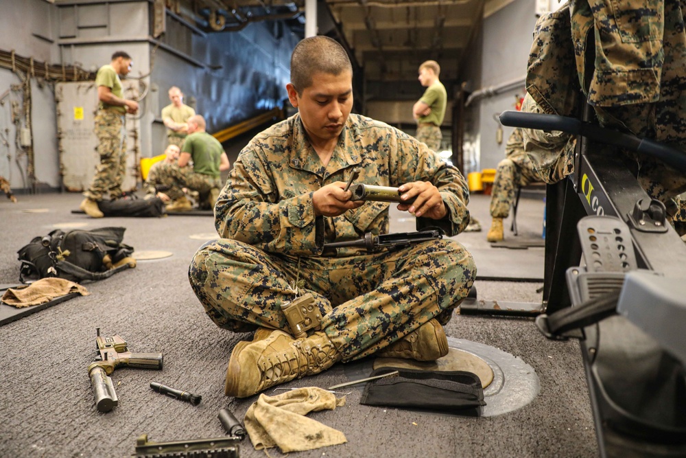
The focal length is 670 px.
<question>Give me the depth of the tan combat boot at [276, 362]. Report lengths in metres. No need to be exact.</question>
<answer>1.7 m</answer>
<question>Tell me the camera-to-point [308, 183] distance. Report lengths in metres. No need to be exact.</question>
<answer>2.0 m</answer>
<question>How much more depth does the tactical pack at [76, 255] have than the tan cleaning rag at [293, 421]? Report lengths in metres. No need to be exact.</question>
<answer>1.3 m</answer>
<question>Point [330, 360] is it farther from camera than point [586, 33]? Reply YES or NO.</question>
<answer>YES</answer>
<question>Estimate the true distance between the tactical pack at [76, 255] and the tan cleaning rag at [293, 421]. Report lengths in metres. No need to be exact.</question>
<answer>1.7 m</answer>
